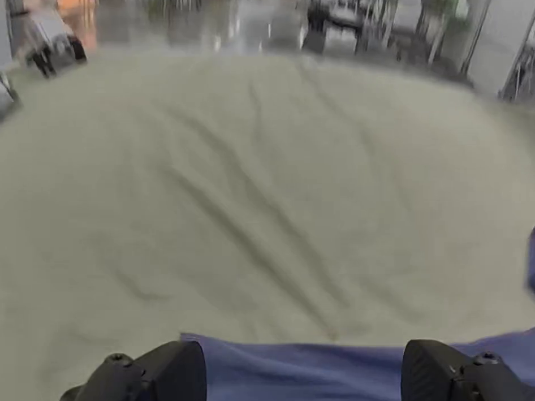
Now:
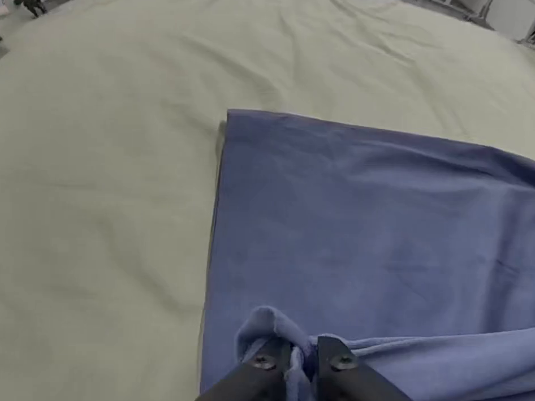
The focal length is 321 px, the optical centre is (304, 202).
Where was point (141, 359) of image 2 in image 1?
[116, 330]
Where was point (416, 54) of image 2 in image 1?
[367, 115]
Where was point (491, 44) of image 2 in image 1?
[449, 100]
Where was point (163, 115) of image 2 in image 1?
[149, 170]
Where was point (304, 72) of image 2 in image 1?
[262, 137]
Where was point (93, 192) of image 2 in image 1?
[93, 222]
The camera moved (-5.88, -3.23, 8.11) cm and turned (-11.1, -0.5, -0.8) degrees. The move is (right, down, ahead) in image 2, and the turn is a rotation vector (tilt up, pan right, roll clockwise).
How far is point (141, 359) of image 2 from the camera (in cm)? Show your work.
Same point in image 1: (116, 330)
Lens distortion: too large to triangulate
Depth by eye ≈ 15.5 cm
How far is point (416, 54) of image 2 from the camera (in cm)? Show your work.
Same point in image 1: (367, 115)
Lens distortion: too large to triangulate
Depth by eye ≈ 50.0 cm
